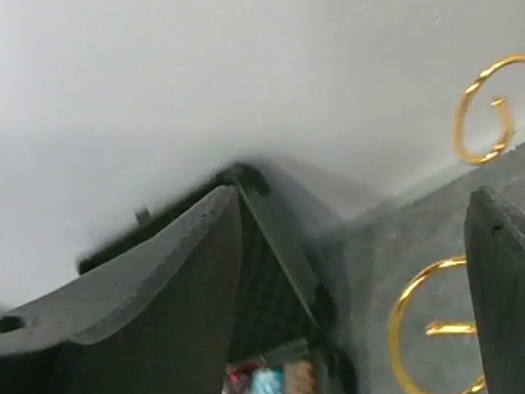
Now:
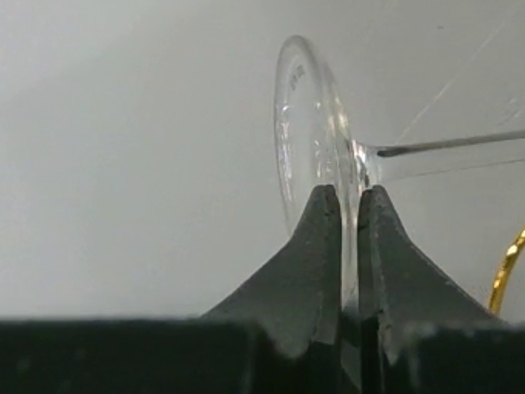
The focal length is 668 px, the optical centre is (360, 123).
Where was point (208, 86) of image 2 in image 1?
out of view
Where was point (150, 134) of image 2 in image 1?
out of view
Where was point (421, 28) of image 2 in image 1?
out of view
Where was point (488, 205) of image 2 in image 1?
[394, 93]
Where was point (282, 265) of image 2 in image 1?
on the gripper
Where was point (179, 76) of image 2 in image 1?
out of view
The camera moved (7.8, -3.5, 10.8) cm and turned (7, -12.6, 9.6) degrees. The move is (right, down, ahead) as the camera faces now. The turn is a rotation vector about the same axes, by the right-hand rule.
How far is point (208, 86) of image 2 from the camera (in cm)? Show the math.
Match in image 1: out of view, so can't triangulate
Depth ≈ 46.4 cm
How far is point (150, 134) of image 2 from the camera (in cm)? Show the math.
Match in image 1: out of view, so can't triangulate
Depth ≈ 49.5 cm
